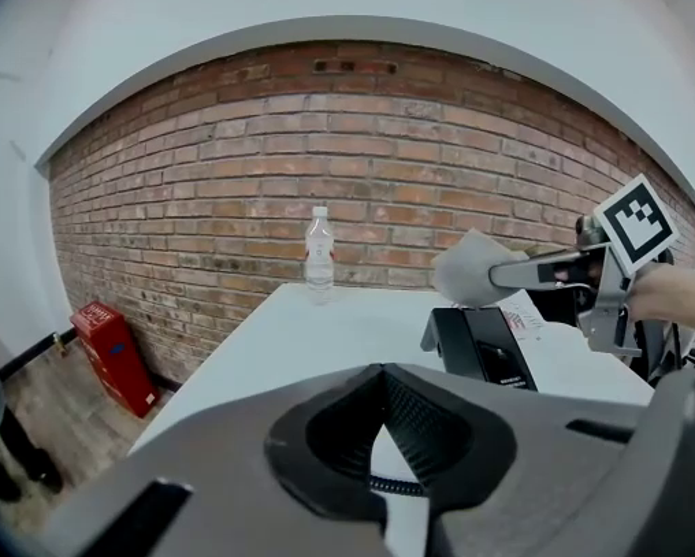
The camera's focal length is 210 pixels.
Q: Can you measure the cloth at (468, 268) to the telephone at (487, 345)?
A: Approximately 10.9 cm.
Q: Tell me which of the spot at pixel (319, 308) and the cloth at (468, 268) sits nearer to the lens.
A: The cloth at (468, 268).
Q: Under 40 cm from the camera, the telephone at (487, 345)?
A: Yes.
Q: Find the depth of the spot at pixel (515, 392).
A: Approximately 5.8 cm.
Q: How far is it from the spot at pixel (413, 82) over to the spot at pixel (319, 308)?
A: Approximately 64.1 cm.
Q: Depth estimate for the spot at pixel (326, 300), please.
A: Approximately 50.0 cm.
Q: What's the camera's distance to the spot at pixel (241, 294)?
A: Approximately 67.0 cm.
